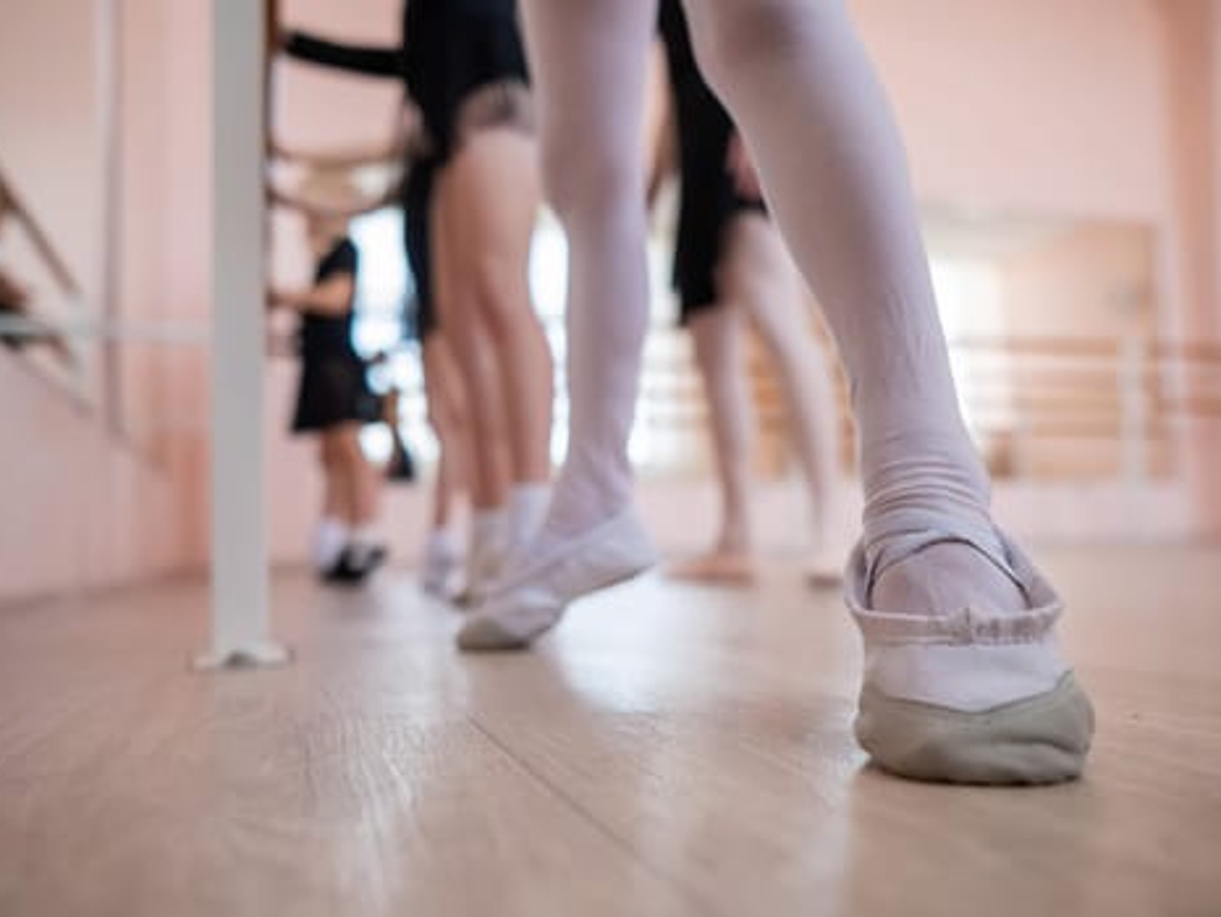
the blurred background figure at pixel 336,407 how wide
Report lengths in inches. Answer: 10.1 in
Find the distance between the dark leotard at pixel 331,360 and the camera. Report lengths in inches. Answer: 183.5 in
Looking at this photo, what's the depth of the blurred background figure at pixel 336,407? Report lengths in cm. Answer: 460.9 cm
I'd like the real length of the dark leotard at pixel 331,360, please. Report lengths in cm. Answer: 57.9 cm
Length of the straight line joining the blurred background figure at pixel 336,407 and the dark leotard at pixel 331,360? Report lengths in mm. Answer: 157 mm
